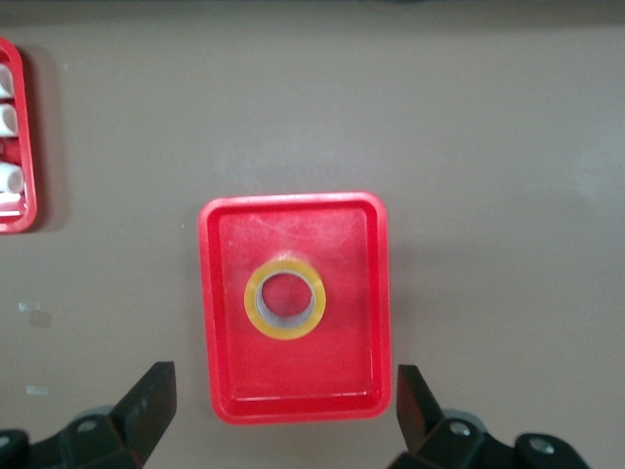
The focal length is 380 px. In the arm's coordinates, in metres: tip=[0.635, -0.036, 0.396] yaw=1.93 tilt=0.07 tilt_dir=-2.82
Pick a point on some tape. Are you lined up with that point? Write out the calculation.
Tape: pixel (283, 327)
Where the gripper would land: (304, 267)
Offset right in the image ≈ -0.030 m
Offset up in the image ≈ -0.085 m
Image right, in the arm's axes = (cos(yaw), sin(yaw)) = (cos(1.93), sin(1.93)) = (-0.352, 0.936)
Image up, in the arm's axes = (-sin(yaw), cos(yaw)) = (-0.936, -0.352)
Move = offset right × image right + offset up × image up = -0.030 × (-0.352, 0.936) + (-0.085) × (-0.936, -0.352) = (0.090, 0.002) m
Target = tip + move = (0.635, -0.036) + (0.090, 0.002) = (0.725, -0.034) m
Length of the move = √(0.090² + 0.002²) = 0.090 m
Lined up (within 0.02 m)? 0.090 ≥ 0.02, so no
